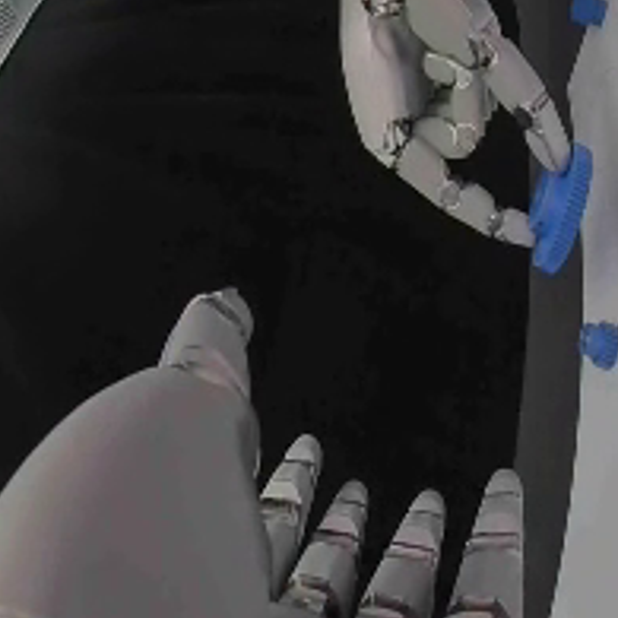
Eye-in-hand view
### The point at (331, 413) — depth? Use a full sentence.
The distance from the camera to the point at (331, 413) is 25.4 in.

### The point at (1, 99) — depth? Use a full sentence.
The distance from the camera to the point at (1, 99) is 45.0 in.

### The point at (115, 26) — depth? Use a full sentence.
The distance from the camera to the point at (115, 26) is 45.4 in.

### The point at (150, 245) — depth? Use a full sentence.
The distance from the camera to the point at (150, 245) is 31.6 in.

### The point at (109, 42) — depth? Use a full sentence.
The distance from the camera to the point at (109, 42) is 44.2 in.

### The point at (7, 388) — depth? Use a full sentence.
The distance from the camera to the point at (7, 388) is 28.4 in.

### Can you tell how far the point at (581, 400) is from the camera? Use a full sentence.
By my estimate, the point at (581, 400) is 9.7 in from the camera.

